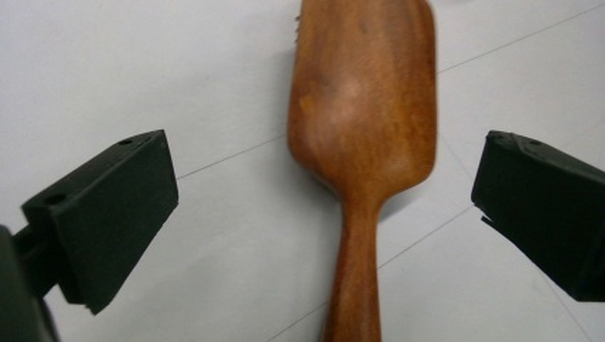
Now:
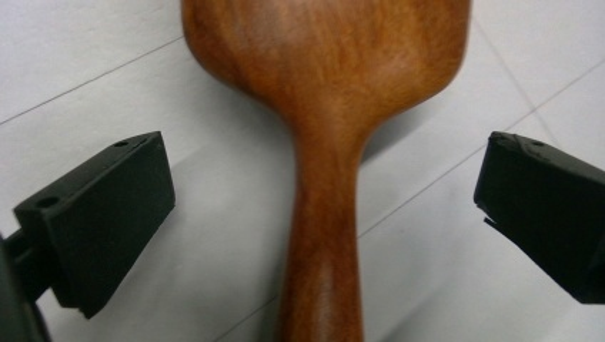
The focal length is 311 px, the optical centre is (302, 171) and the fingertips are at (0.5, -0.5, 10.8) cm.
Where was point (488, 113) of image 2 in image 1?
[456, 196]
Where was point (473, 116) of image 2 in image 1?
[446, 197]
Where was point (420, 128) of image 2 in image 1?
[413, 204]
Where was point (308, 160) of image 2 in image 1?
[351, 213]
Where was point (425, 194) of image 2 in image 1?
[417, 246]
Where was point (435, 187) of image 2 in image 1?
[423, 242]
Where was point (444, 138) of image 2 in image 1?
[428, 211]
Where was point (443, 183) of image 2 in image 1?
[428, 240]
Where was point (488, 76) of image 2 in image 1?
[454, 174]
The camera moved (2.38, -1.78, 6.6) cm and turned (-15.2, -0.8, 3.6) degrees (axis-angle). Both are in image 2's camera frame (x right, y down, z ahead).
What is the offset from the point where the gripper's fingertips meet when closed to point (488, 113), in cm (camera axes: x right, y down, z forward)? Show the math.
In image 1: (456, 196)
Lens distortion: small
Without the rotation = (456, 196) rotated by (15.2, 0.8, -3.6) degrees = (463, 102)
Shift in x = 463 - 488 = -25 px
Pixels from centre = 463 - 302 = 161 px
Depth = (focal length * move right - pixels from centre * move ahead) / shift = (311 * 2.38 - 161 * 6.6) / (-25) = (740.18 - 1062.6) / (-25) = -322.42 / (-25) = 12.9 cm
Right of the camera = (x - centre x) * depth / focal length = (488 - 302) * 12.9 / 311 = 7.7 cm
Down from the camera = (y - centre y) * depth / focal length = (113 - 171) * 12.9 / 311 = -2.4 cm
Offset = (right, down, depth) - fingertips = (7.7, -2.4, 12.9) - (0.5, -0.5, 10.8) = (7.2, -1.9, 2.1) cm
Would closing now pinch that exact spot? no
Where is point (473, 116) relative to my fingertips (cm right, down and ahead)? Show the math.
In image 1: (446, 197)
Lens distortion: small
Without the rotation = (446, 197) rotated by (15.2, 0.8, -3.6) degrees = (453, 104)
Shift in x = 453 - 473 = -20 px
Pixels from centre = 453 - 302 = 151 px
Depth = (focal length * move right - pixels from centre * move ahead) / shift = (311 * 2.38 - 151 * 6.6) / (-20) = (740.18 - 996.6) / (-20) = -256.42 / (-20) = 12.8 cm
Right of the camera = (x - centre x) * depth / focal length = (473 - 302) * 12.8 / 311 = 7.0 cm
Down from the camera = (y - centre y) * depth / focal length = (116 - 171) * 12.8 / 311 = -2.3 cm
Offset = (right, down, depth) - fingertips = (7.0, -2.3, 12.8) - (0.5, -0.5, 10.8) = (6.5, -1.8, 2.0) cm
Would closing now pinch that exact spot? no
